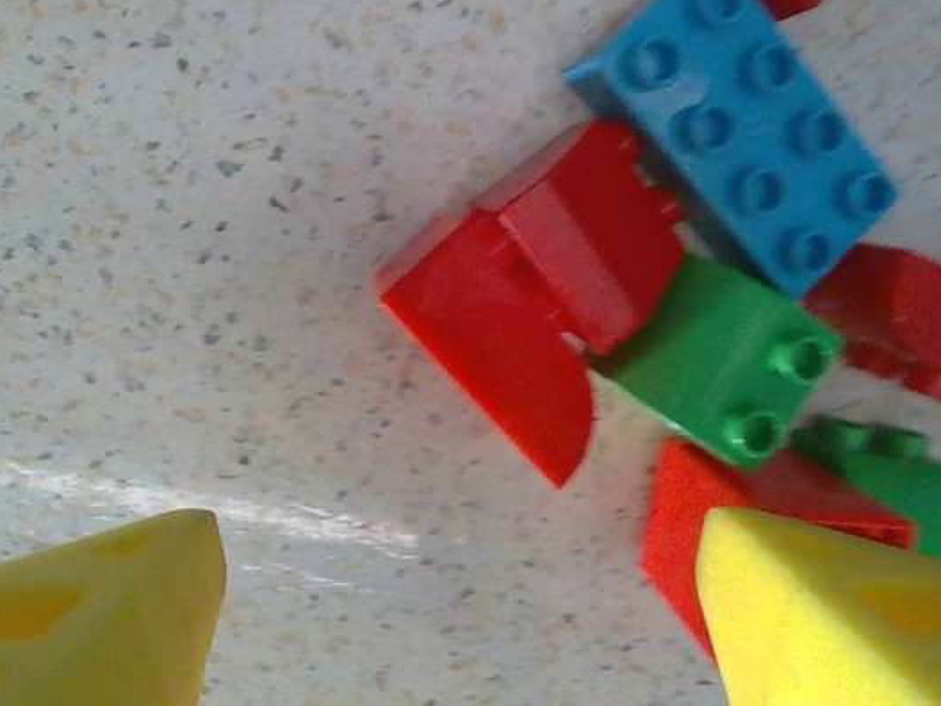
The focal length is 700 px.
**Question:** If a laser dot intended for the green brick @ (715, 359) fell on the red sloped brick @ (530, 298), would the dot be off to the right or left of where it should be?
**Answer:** Left.

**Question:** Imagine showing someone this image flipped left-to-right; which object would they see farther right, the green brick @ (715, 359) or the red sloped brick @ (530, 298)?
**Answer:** The red sloped brick.

